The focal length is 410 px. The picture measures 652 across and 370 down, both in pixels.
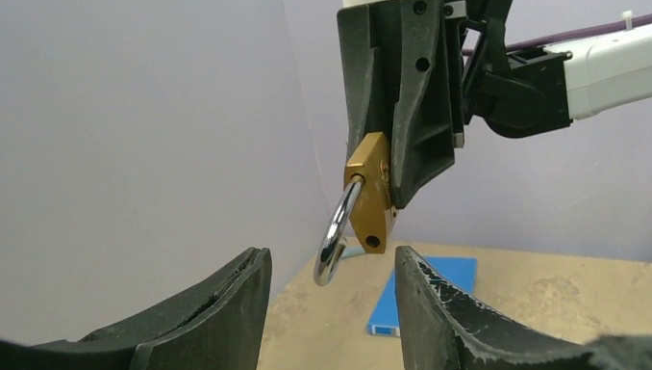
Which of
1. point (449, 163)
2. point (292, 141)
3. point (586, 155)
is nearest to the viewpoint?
point (449, 163)

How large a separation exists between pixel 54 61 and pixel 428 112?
45.5cm

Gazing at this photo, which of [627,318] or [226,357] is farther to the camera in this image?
[627,318]

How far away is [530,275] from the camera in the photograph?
2.394 feet

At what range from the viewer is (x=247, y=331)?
113mm

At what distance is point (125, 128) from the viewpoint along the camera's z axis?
0.565 metres

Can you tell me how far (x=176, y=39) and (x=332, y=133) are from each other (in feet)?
1.313

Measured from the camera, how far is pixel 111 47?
54.4 centimetres

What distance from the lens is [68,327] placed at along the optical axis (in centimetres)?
51.0

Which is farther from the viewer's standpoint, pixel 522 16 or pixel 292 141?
pixel 292 141

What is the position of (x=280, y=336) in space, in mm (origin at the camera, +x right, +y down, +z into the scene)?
(-79, 265, 727)

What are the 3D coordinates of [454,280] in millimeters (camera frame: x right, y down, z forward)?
(238, 177, 750)

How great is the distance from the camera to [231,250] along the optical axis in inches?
29.23

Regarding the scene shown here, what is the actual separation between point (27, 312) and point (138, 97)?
0.291 meters

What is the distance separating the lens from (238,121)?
75.1 cm

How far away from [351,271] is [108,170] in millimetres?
499

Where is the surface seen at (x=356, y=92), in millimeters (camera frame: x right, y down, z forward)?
(17, -51, 232)

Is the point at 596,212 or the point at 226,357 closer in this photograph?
the point at 226,357

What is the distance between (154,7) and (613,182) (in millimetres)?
789

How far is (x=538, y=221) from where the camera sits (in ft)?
2.561

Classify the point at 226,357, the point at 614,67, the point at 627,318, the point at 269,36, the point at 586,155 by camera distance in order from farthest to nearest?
1. the point at 269,36
2. the point at 586,155
3. the point at 627,318
4. the point at 614,67
5. the point at 226,357

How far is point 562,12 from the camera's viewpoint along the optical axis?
0.623m

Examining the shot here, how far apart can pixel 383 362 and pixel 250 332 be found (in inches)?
22.40
